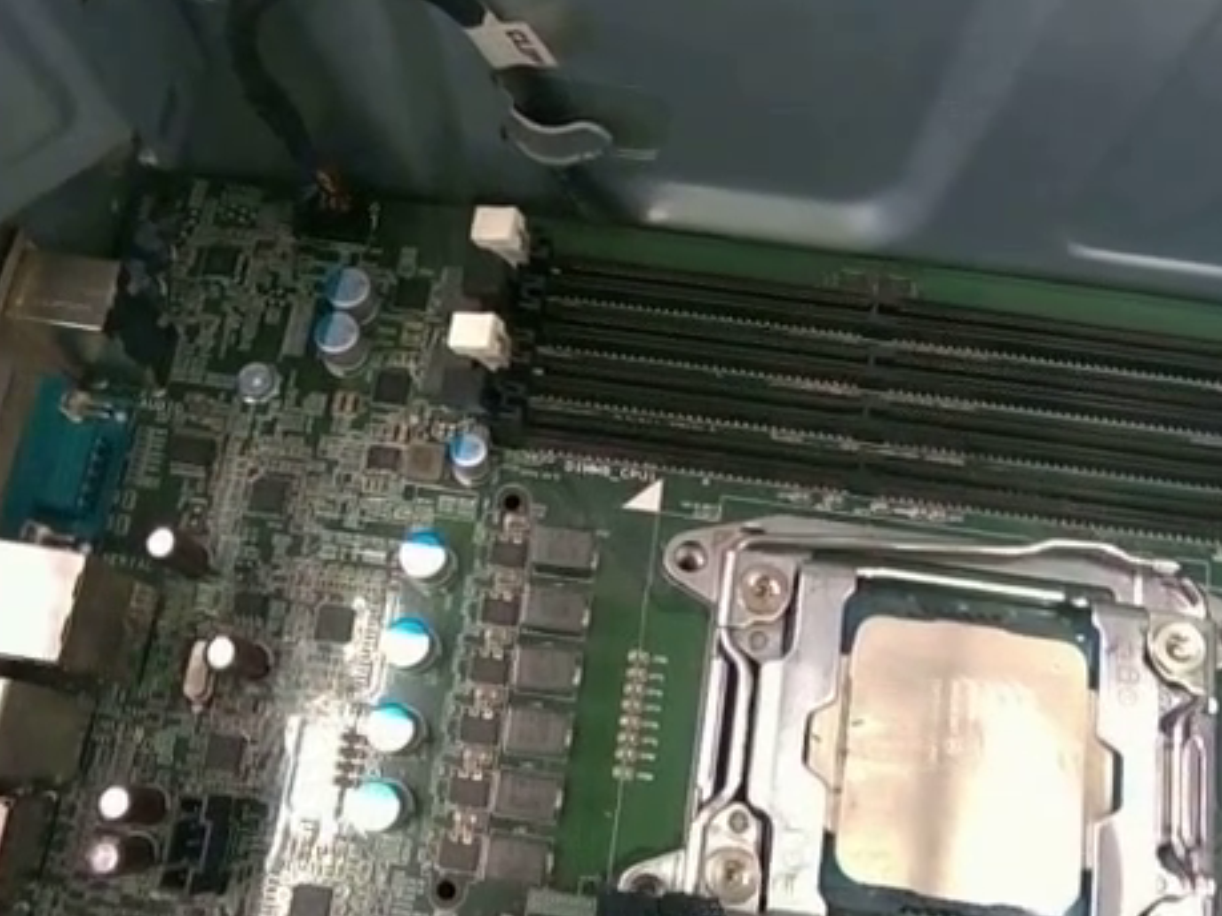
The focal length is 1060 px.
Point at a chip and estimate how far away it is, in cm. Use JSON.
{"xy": [549, 669], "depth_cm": 17.5}
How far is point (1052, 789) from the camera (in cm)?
16.8
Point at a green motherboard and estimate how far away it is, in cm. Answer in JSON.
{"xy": [299, 483], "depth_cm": 19.0}
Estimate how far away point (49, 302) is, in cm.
17.1
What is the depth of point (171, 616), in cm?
18.4
